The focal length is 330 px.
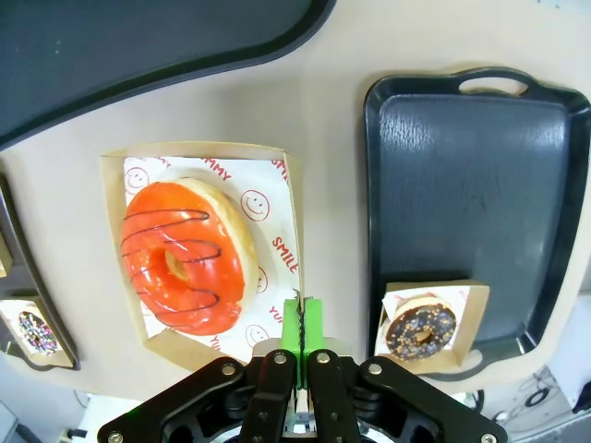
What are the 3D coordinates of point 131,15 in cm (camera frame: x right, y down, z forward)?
(-17.2, -22.3, 26.7)

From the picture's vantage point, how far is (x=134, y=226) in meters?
0.161

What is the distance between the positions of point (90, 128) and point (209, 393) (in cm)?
36.1

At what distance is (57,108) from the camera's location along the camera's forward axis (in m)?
0.311

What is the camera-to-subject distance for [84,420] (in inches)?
24.32

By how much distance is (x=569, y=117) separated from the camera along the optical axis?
11.44 inches

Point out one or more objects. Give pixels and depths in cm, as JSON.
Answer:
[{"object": "carton", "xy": [279, 163], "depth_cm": 14.2}]

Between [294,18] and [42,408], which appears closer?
[294,18]

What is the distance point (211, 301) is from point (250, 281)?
2.4 centimetres

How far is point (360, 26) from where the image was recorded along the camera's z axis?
277 millimetres

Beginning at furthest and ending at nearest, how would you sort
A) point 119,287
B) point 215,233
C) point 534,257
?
point 119,287, point 534,257, point 215,233

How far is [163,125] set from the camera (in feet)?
1.064

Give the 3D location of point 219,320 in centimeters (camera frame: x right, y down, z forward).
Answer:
(-4.0, 4.6, 16.4)

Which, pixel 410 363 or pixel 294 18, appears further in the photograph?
pixel 410 363

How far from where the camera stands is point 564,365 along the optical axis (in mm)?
1372

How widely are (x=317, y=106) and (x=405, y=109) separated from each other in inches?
3.48

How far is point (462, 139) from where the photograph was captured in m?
0.314

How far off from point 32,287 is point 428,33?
0.658m
